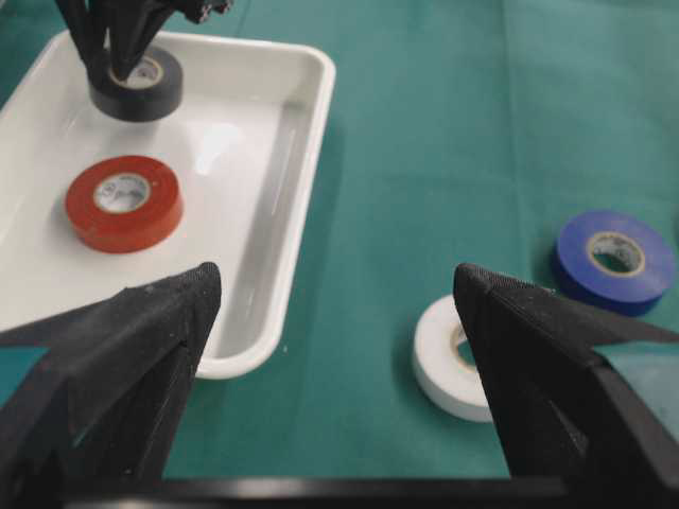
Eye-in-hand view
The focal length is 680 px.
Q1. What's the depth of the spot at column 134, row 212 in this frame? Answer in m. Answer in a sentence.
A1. Looking through the camera, the spot at column 134, row 212 is about 0.431 meters away.

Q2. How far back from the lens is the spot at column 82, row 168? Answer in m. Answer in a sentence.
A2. The depth of the spot at column 82, row 168 is 0.483 meters.

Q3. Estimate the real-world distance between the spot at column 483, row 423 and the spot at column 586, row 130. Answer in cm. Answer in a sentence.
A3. The straight-line distance between the spot at column 483, row 423 and the spot at column 586, row 130 is 27.4 centimeters.

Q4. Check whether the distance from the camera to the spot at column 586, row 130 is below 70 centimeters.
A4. Yep.

